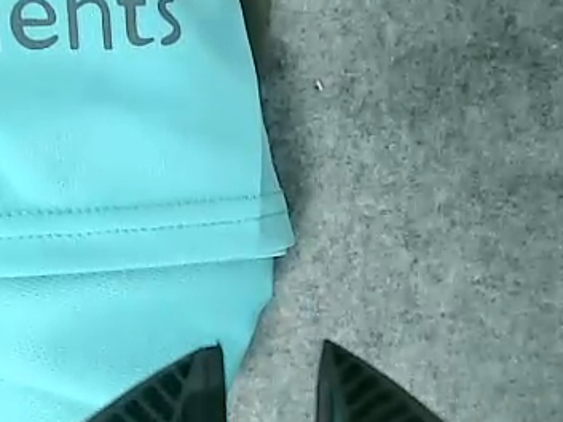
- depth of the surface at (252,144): 0.208 m
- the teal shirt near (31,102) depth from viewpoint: 0.187 m
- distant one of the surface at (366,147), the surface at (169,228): the surface at (366,147)
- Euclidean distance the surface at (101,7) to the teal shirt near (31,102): 0.031 m
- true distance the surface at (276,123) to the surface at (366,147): 0.031 m
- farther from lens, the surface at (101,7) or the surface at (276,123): the surface at (276,123)
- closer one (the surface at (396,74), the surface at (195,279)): the surface at (195,279)
